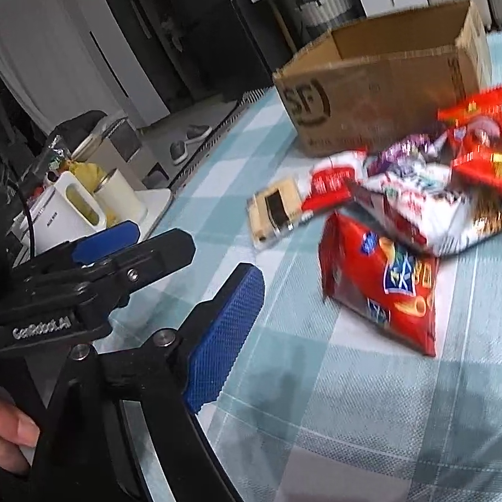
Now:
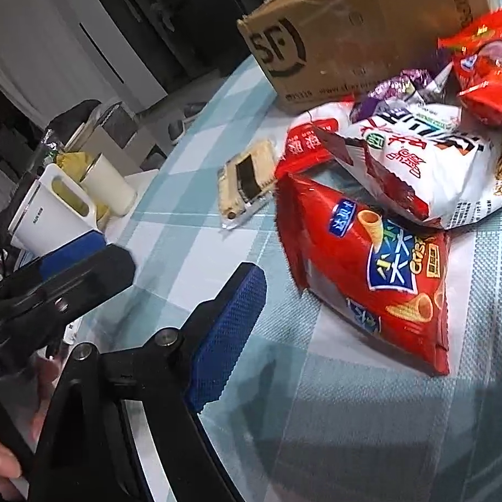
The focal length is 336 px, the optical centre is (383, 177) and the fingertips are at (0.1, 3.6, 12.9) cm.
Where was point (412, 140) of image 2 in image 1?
[416, 193]
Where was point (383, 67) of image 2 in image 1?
[392, 126]
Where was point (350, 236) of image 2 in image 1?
[373, 255]
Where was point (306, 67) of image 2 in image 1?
[329, 120]
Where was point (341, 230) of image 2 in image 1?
[368, 251]
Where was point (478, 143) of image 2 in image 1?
[461, 196]
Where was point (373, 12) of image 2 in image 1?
[388, 84]
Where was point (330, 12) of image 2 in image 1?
[353, 81]
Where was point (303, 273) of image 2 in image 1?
[331, 283]
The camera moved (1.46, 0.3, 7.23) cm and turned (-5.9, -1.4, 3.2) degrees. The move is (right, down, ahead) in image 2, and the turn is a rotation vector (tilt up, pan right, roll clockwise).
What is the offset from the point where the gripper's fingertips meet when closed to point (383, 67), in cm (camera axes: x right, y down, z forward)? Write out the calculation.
In image 1: (392, 126)
Lens distortion: too large to triangulate
Depth ~ 26.5 cm
Right of the camera ~ 0.0 cm
Down from the camera ~ -9.0 cm
From the fingertips = (right, down, depth) - fingertips = (0.0, -9.0, 26.5) - (0.1, 3.6, 12.9) = (-0.1, -12.6, 13.6) cm
If I closed now, would that point be between the fingertips? no
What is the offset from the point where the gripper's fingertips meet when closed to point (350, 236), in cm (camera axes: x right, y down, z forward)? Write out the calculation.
In image 1: (373, 255)
Lens distortion: small
Corrected for the turn = (373, 255) rotated by (5.9, 1.4, -3.2) degrees = (385, 219)
Shift in x = 385 - 350 = 35 px
Pixels from centre = 385 - 383 = 2 px
Depth = (focal length * move right - pixels from centre * move ahead) / shift = (336 * 1.46 - 2 * 7.23) / 35 = (490.56 - 14.46) / 35 = 476.1 / 35 = 13.6 cm
Right of the camera = (x - centre x) * depth / focal length = (350 - 383) * 13.6 / 336 = -1.3 cm
Down from the camera = (y - centre y) * depth / focal length = (236 - 177) * 13.6 / 336 = 2.4 cm
From the fingertips = (right, down, depth) - fingertips = (-1.3, 2.4, 13.6) - (0.1, 3.6, 12.9) = (-1.4, -1.2, 0.7) cm
If I closed now, would that point be between the fingertips? maybe
